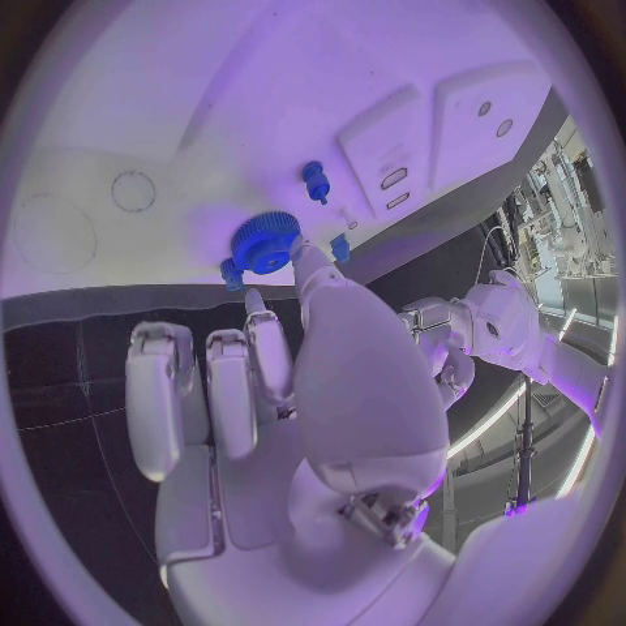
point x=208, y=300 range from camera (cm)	22.1
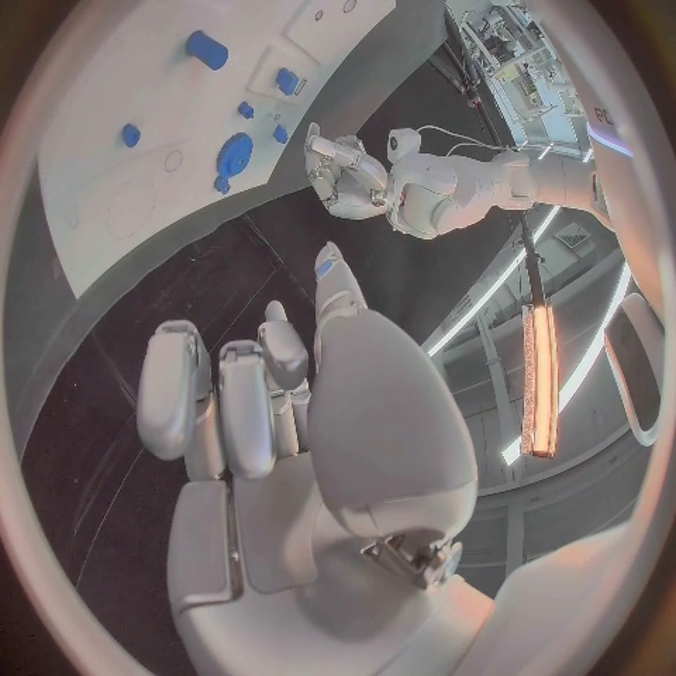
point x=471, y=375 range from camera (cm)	246.9
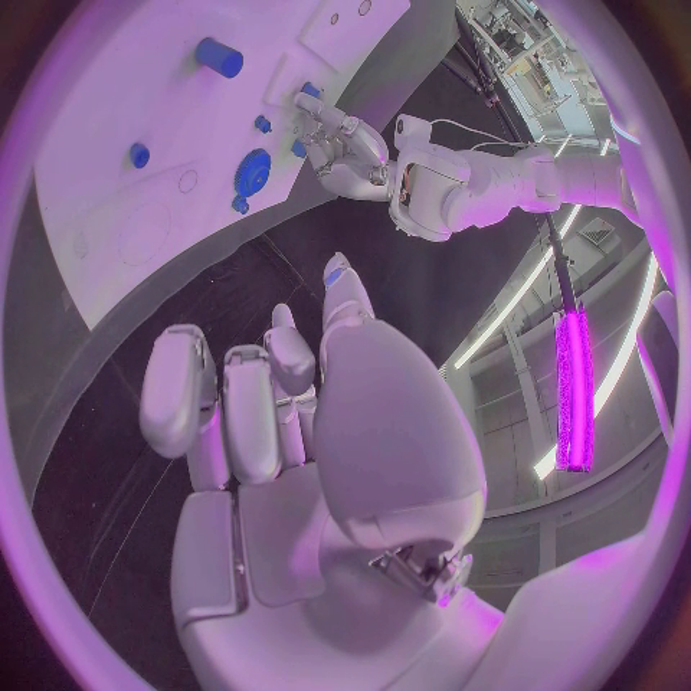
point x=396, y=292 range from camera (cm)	109.4
